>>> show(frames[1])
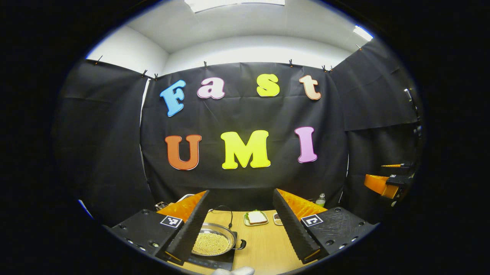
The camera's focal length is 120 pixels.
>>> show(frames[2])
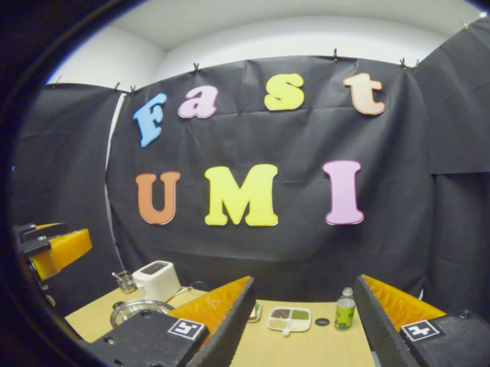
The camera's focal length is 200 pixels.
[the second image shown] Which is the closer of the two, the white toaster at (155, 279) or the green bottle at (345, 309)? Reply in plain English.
In the comparison between the white toaster at (155, 279) and the green bottle at (345, 309), the closer to the camera is the green bottle.
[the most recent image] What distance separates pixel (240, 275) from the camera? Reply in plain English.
The distance from the camera to pixel (240, 275) comes out to 0.879 m.
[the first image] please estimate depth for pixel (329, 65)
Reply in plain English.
The camera is separated from pixel (329, 65) by 0.875 m.
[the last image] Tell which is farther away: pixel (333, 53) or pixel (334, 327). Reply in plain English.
Of pixel (333, 53) and pixel (334, 327), the one with the larger depth is pixel (333, 53).
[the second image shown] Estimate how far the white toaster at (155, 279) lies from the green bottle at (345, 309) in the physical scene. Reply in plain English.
Taking depth into account, the green bottle at (345, 309) and the white toaster at (155, 279) are 0.739 m apart.
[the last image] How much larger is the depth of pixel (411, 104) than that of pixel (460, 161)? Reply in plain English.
From the viewpoint, pixel (411, 104) is farther than pixel (460, 161) by approximately 0.230 m.
